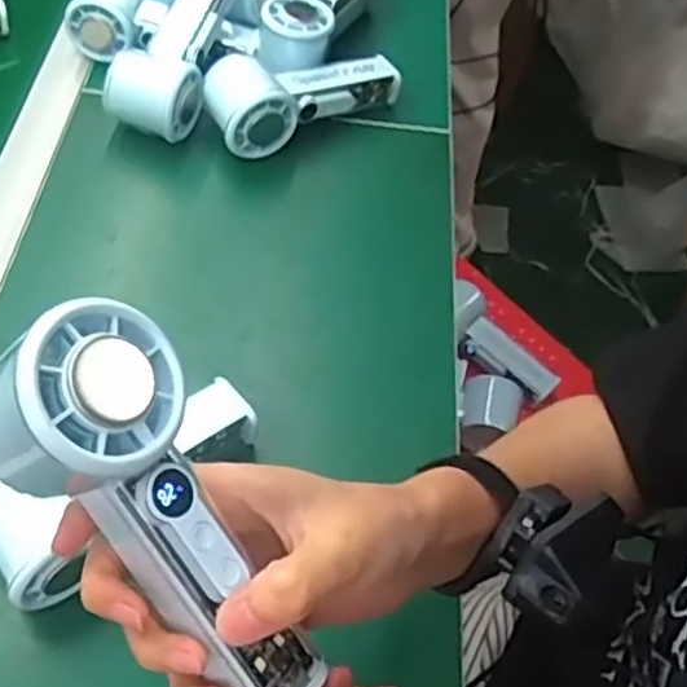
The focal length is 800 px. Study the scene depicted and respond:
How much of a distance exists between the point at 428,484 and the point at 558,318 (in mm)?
1299

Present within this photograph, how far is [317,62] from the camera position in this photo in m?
0.627

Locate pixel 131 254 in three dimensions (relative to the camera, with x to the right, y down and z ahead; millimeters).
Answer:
(-145, -61, 533)

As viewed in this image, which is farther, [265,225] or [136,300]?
[265,225]

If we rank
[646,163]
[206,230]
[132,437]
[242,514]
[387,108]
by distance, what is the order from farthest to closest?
[646,163] → [387,108] → [206,230] → [242,514] → [132,437]

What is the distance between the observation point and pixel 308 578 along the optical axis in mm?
256

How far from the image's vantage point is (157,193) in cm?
57.4

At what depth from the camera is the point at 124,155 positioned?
23.01 inches

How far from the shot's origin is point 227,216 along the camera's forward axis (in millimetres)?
577

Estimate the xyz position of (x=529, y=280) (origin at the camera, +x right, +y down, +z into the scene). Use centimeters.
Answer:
(35.6, -12.6, 162.1)

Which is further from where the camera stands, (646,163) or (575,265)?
(646,163)

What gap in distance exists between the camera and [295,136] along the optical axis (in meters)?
0.612

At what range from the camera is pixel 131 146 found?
58.6cm

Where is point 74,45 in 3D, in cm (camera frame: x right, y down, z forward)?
(-22.6, -25.0, 64.1)

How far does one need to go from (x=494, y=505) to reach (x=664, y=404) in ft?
0.374

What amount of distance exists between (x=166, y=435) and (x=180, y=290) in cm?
27.3

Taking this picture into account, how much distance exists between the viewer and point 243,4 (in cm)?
64.4

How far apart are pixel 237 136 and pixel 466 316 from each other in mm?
375

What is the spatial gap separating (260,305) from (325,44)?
23.4cm

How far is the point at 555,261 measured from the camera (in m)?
1.615

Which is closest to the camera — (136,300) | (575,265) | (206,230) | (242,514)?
(242,514)

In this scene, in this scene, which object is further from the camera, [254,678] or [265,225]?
[265,225]

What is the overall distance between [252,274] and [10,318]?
163 millimetres
